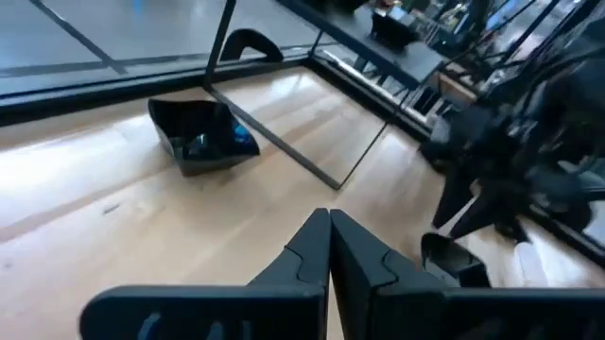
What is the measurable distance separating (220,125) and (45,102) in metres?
0.15

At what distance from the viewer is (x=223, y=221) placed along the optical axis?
0.862ft

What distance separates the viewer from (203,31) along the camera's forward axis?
2789mm

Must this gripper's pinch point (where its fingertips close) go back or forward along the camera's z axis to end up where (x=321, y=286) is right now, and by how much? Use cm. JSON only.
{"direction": "back", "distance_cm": 5.3}

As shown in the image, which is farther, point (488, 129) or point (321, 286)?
point (488, 129)

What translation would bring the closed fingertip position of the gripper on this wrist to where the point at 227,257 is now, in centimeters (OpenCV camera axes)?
(-7.1, 4.7, 12.9)

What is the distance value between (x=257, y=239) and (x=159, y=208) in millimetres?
84

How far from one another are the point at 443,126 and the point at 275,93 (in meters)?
0.40

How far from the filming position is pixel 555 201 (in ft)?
0.89

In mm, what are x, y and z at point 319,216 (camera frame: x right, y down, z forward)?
(5, 14, 97)

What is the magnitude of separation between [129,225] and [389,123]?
20.79 inches

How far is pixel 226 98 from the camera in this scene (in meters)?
0.41

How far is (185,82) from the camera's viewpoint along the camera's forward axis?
0.38m

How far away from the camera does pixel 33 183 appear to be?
212mm

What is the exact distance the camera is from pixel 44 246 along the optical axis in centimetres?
18.7

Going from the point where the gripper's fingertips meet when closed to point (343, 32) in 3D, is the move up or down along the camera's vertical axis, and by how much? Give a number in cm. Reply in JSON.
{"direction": "up", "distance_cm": 15.7}

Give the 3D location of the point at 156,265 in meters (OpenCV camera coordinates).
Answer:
(-0.102, 0.064, 0.210)

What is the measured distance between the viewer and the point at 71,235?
19.9 cm

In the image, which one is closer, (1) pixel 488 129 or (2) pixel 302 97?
(1) pixel 488 129

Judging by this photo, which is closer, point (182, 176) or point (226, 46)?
point (182, 176)

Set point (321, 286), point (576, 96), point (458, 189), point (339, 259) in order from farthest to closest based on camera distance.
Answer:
1. point (458, 189)
2. point (576, 96)
3. point (339, 259)
4. point (321, 286)

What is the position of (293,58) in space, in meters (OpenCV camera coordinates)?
(-0.022, -0.228, 0.608)

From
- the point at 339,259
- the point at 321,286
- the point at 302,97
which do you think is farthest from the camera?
the point at 302,97

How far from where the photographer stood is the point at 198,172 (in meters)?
0.28

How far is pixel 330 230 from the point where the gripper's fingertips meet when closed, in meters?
0.02

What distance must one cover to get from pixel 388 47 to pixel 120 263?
329mm

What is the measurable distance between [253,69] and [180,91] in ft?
0.51
